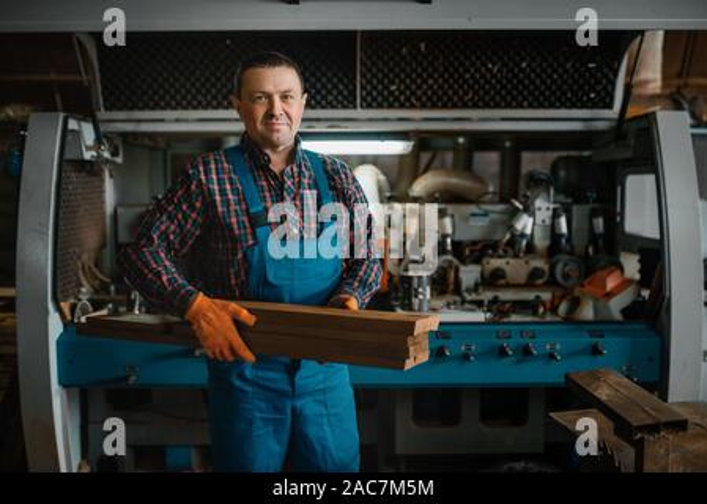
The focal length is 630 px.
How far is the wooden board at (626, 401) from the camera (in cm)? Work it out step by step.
Edge pixels: (576, 371), (673, 430)
Real size ≈ 22.0 cm
Size in the image = sqrt((673 - 576)^2 + (430 - 371)^2) = 114 px
Depth = focal length * real size / size in the image = 630 * 22.0 / 114 = 121.6 cm
